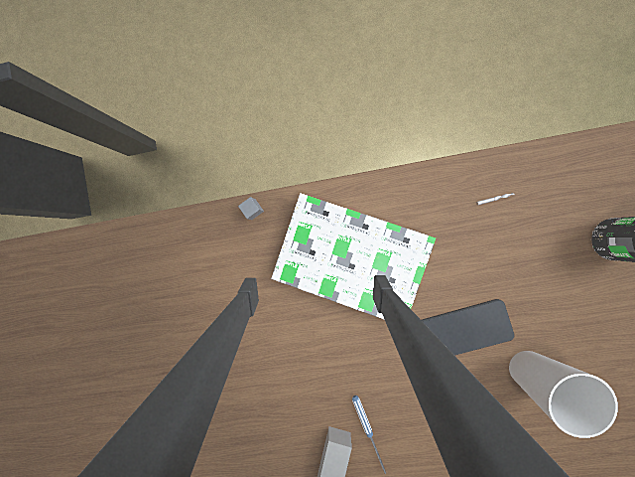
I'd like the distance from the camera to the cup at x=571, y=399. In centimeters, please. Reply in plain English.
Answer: As far as I can tell, the cup at x=571, y=399 is 38.1 cm from the camera.
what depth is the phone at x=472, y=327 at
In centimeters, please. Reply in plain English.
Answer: In camera coordinates, the phone at x=472, y=327 has a depth of 43.1 cm.
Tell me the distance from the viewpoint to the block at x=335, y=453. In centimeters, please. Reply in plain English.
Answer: The camera is separated from the block at x=335, y=453 by 42.4 cm.
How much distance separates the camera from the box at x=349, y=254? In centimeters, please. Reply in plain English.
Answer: The distance between the camera and the box at x=349, y=254 comes out to 41.4 cm.
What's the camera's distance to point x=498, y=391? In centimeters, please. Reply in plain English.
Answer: The depth at point x=498, y=391 is 43.7 cm.
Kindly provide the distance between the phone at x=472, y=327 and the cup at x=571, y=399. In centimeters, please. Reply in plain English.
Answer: The distance of the phone at x=472, y=327 from the cup at x=571, y=399 is about 16.5 cm.
